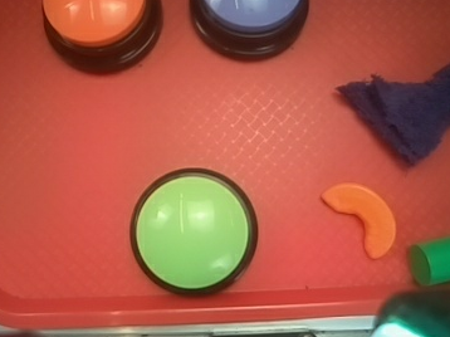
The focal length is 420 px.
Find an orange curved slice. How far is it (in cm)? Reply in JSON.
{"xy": [366, 216], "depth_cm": 29.1}
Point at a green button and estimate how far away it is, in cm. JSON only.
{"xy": [194, 230], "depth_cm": 26.6}
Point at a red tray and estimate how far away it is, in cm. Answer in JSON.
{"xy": [19, 243], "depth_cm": 29.3}
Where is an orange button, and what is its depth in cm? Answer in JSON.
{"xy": [99, 5], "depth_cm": 27.7}
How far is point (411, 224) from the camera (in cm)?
29.9
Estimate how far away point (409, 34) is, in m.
0.309
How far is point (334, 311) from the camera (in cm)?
28.6
